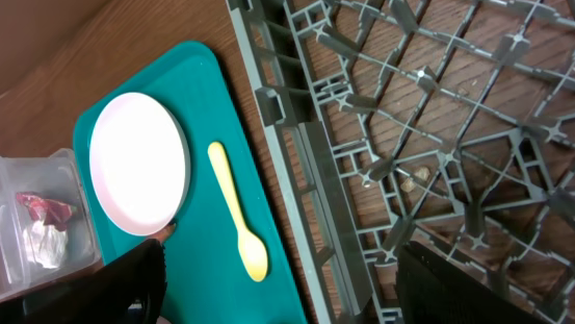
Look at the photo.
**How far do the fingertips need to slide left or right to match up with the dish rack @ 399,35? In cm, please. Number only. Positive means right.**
+10.4

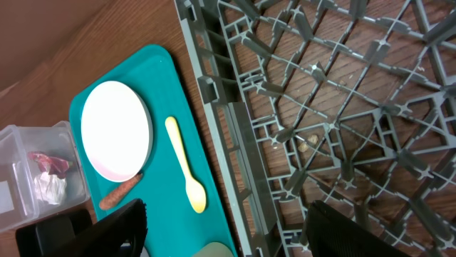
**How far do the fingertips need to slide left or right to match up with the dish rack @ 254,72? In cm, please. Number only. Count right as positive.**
+3.5

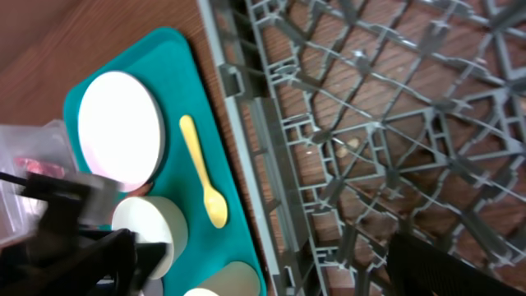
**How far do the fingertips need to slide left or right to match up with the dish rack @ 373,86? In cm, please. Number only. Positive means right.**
+11.3

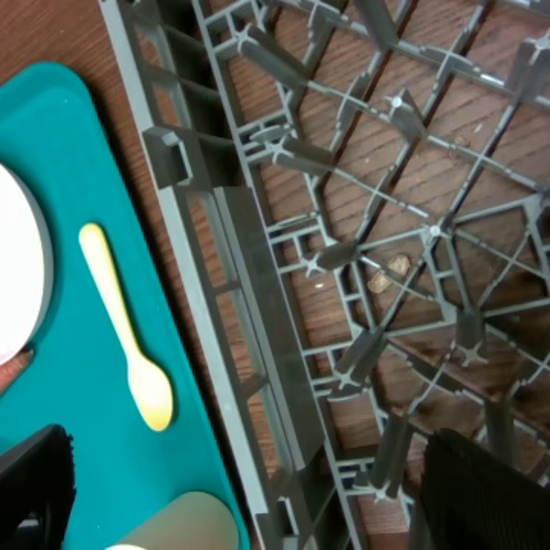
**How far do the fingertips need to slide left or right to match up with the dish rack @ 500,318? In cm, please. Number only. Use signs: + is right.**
+13.4

